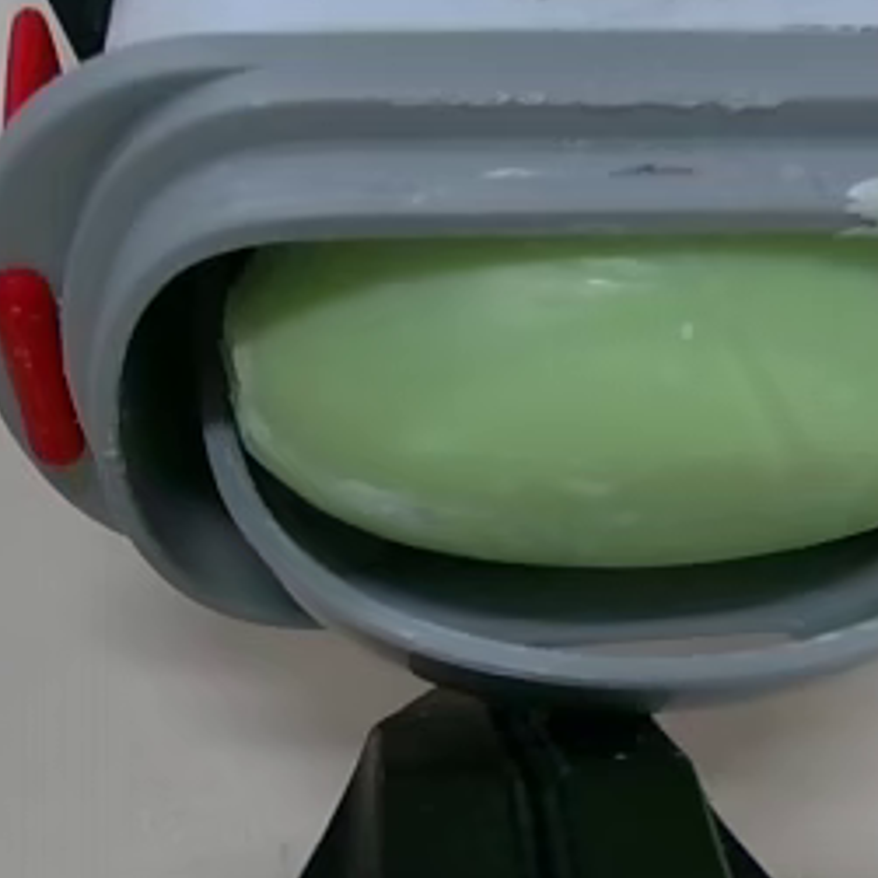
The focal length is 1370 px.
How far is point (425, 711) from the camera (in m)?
0.084
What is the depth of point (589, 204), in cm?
6.9
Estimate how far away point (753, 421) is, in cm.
7.3
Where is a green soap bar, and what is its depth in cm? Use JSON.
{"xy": [491, 400], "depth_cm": 7.2}
